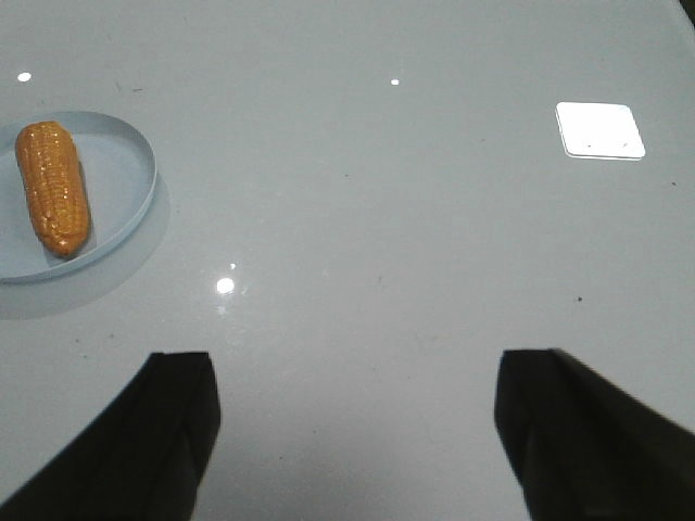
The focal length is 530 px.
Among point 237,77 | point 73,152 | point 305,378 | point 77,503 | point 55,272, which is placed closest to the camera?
point 77,503

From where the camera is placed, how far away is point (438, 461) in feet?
1.108

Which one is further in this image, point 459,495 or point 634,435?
point 459,495

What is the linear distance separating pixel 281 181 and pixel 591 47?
38.6 cm

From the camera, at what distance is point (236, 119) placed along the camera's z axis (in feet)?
1.727

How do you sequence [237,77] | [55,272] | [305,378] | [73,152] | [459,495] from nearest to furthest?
[459,495], [305,378], [55,272], [73,152], [237,77]

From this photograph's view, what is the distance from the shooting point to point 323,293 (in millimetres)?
409

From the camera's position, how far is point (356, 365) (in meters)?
0.375

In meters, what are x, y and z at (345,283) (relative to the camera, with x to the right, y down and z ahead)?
(0.001, 0.028, 0.414)

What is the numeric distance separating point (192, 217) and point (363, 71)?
251 millimetres

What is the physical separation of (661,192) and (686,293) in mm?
104

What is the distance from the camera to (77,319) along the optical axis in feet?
1.304

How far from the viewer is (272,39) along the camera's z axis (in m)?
0.606

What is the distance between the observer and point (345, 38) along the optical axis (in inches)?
23.90

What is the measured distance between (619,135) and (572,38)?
6.25 inches

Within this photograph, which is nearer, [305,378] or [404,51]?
[305,378]

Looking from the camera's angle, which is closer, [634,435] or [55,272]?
[634,435]

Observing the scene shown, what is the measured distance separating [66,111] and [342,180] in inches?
10.68

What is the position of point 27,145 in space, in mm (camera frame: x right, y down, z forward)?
(-259, -83, 441)

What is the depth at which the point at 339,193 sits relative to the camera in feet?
1.539

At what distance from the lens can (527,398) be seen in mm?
94

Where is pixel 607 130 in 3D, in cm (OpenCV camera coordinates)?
(25.2, -11.2, 51.7)

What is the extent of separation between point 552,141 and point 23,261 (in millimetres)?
471
